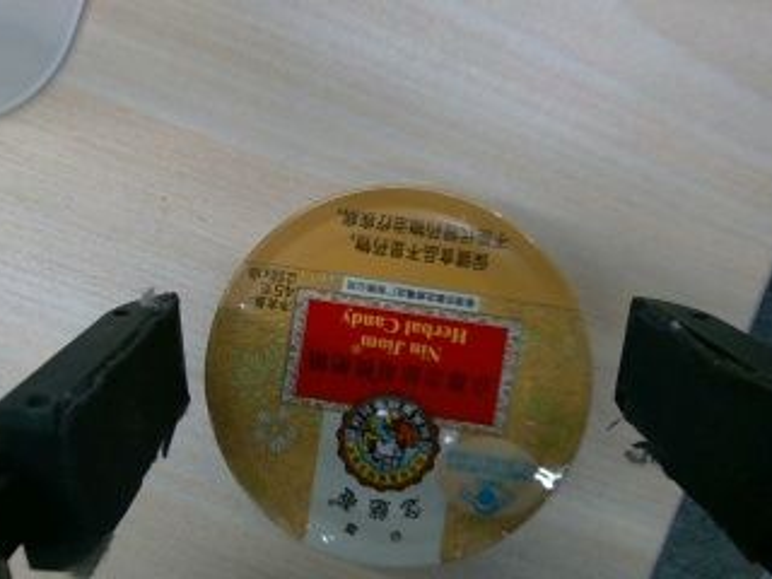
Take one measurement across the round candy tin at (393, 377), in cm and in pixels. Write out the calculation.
Actual span ≈ 7.0 cm
Edges: (208, 377), (589, 377)
Span in the image = 589 − 208 = 381 px
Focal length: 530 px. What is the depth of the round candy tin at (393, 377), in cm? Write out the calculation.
Distance = focal length × actual span ÷ span in the image = 530 × 7.0 ÷ 381 = 9.7 cm
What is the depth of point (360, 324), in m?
0.095
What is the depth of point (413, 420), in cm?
9.6
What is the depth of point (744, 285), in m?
0.116
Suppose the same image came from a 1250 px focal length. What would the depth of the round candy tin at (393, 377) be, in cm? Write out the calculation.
Distance = focal length × actual span ÷ span in the image = 1250 × 7.0 ÷ 381 = 23.0 cm
